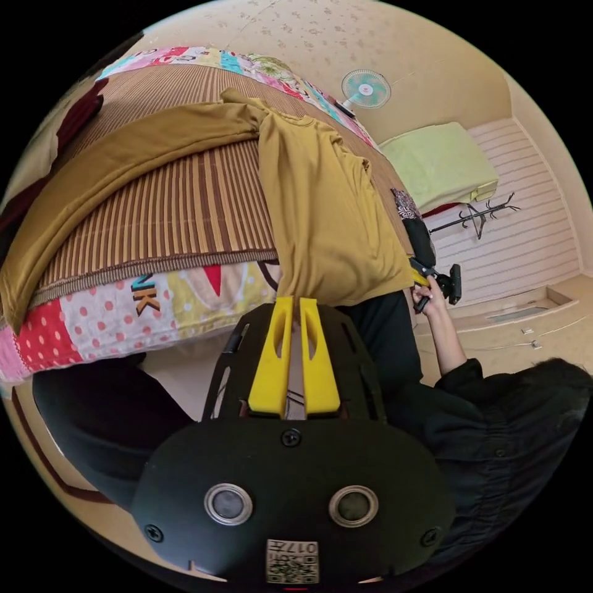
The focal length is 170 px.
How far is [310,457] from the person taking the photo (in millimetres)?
41

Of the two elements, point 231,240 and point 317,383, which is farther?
point 231,240

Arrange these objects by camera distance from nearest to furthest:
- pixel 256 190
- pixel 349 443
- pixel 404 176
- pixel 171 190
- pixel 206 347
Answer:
pixel 349 443
pixel 171 190
pixel 256 190
pixel 206 347
pixel 404 176

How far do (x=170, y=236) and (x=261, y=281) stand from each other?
0.120 meters

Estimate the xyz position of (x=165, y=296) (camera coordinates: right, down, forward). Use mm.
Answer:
(-135, -6, 146)

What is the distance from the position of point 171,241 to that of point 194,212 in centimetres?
4.9

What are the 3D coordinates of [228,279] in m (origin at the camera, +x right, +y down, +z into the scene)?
(-0.081, -0.027, 0.190)

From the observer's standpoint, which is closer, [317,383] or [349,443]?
[349,443]

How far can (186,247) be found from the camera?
15.6cm

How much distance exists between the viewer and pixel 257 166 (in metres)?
0.245

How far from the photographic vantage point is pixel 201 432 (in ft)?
0.146

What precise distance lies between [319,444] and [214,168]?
0.310 metres

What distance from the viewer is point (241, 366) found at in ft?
0.245

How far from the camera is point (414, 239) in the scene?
0.722 m

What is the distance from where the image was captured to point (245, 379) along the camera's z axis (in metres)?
0.069

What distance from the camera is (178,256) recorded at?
148mm

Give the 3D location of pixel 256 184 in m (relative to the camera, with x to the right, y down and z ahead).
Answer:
(-0.068, -0.185, 0.234)

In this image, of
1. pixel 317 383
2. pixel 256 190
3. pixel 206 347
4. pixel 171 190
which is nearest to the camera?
pixel 317 383

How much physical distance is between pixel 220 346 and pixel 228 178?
74.1 centimetres

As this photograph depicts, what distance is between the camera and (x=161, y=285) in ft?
0.464

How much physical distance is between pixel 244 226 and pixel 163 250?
104 millimetres

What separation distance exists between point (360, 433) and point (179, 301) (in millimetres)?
188

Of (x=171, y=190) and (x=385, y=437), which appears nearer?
(x=385, y=437)
